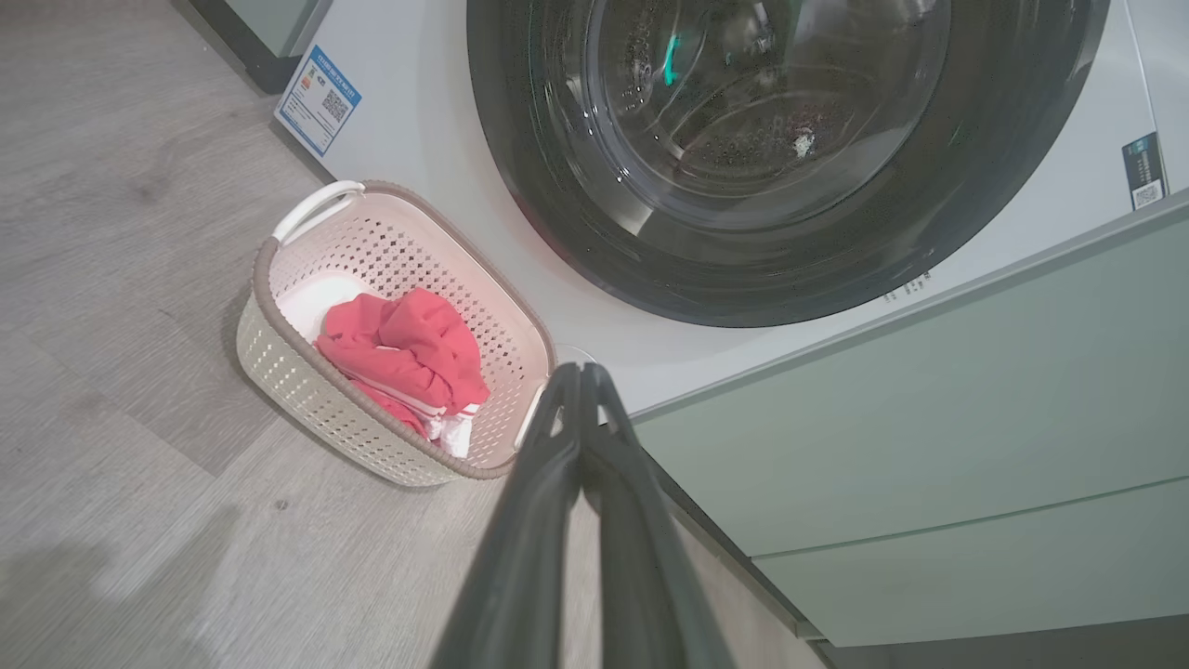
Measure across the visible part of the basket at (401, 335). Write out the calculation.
Physical size ≈ 26.2 cm
Edge pixels: (324, 438), (468, 247)
Size in pixels = √((468 - 324)² + (438 - 247)²) = 239 px
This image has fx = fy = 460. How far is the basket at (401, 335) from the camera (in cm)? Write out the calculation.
Distance = focal length · physical size / size in pixels = 460 · 26.2 / 239 = 50.4 cm
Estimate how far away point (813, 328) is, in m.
0.54
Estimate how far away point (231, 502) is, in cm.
39.6
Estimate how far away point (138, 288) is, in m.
0.40
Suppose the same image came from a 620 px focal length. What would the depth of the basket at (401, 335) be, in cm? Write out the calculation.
Distance = focal length · physical size / size in pixels = 620 · 26.2 / 239 = 68.0 cm
